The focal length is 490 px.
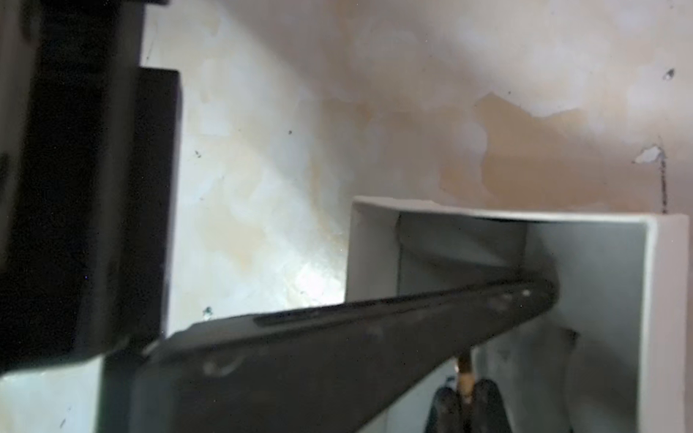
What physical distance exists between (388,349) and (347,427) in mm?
11

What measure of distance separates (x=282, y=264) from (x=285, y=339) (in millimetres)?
100

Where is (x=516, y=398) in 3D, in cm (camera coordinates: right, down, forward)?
(3.9, 3.8, 11.1)

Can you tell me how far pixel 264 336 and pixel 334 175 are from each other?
95 mm

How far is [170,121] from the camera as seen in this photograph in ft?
0.371

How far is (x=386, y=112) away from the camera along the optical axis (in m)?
0.152

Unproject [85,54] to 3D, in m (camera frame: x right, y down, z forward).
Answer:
(-0.038, -0.024, 0.084)

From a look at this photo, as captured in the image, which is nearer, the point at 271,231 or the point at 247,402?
the point at 247,402

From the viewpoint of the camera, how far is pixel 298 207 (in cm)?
16.7

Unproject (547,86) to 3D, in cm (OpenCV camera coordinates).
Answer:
(5.6, -3.4, 12.8)

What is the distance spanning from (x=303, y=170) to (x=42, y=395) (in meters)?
0.124

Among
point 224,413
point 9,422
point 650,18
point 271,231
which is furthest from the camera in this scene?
point 9,422

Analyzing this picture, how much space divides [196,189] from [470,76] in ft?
0.334

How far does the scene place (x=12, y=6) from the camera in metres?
0.070

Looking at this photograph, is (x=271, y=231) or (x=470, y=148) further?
(x=271, y=231)

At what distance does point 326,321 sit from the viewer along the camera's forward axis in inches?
2.97

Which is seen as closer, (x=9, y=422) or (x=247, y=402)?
(x=247, y=402)

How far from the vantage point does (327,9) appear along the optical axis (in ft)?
0.534

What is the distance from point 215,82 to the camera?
18.4 centimetres

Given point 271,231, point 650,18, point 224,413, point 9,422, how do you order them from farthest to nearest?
point 9,422, point 271,231, point 650,18, point 224,413

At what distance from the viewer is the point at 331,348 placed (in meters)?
0.073

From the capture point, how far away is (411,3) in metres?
0.148

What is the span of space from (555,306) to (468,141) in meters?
0.052
